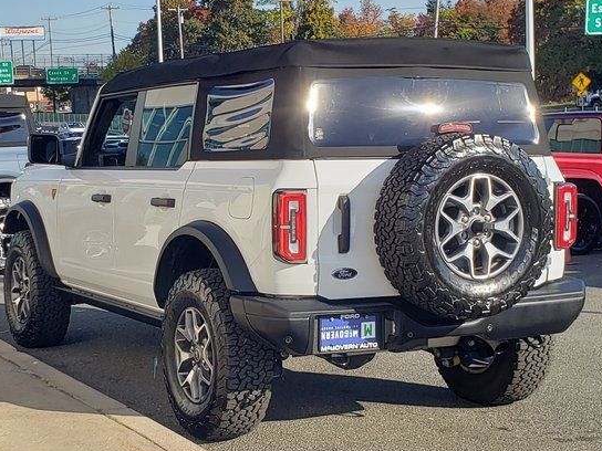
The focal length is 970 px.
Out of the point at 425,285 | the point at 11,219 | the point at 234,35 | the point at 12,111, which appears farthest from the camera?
the point at 234,35

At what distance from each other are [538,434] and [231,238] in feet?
6.65

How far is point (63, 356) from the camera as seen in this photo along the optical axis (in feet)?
24.6

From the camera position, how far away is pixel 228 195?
16.6ft

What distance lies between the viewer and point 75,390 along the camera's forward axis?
591 cm

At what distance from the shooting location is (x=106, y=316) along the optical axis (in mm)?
9203

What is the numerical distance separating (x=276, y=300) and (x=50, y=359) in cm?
324

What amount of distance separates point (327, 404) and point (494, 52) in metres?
2.36

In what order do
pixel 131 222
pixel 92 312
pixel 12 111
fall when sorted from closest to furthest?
pixel 131 222 → pixel 92 312 → pixel 12 111

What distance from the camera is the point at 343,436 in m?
5.42

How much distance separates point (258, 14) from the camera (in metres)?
77.3

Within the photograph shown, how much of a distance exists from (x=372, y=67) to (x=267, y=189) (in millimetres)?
925

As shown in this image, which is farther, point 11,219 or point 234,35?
point 234,35

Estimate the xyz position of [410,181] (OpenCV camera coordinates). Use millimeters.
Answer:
(517, -207, 4622)

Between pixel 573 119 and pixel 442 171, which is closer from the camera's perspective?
pixel 442 171

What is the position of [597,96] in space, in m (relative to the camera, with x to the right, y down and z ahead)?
(14.15, -6.16, 46.66)

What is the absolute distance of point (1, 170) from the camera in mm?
11890

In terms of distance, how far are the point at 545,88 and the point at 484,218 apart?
48156mm

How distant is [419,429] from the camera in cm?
552

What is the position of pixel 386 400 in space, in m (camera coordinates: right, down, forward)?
(0.54, 1.11, 6.14)

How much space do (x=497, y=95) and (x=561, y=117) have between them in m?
8.60

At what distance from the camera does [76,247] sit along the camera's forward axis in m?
6.84

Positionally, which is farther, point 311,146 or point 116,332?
point 116,332
